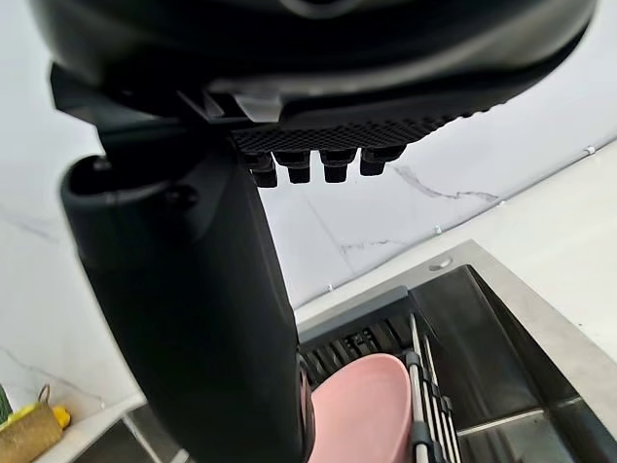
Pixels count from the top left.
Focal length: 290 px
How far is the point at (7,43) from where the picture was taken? 19.0 inches.
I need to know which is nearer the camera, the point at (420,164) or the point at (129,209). The point at (129,209).
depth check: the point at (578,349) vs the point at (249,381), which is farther The point at (578,349).
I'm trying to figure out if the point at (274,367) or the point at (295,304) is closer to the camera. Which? The point at (274,367).
